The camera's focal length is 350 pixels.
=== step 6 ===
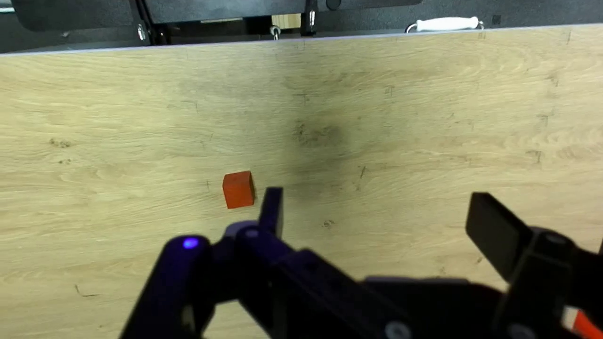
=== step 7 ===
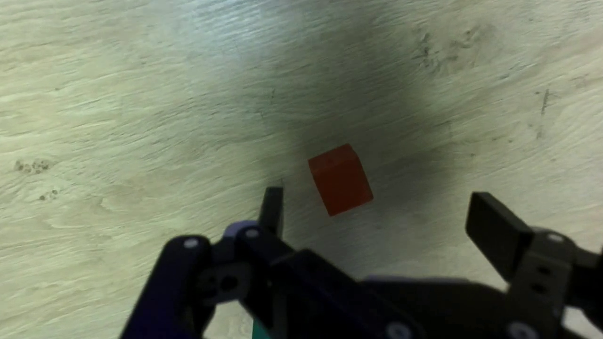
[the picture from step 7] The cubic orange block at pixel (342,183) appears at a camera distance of 11 inches.
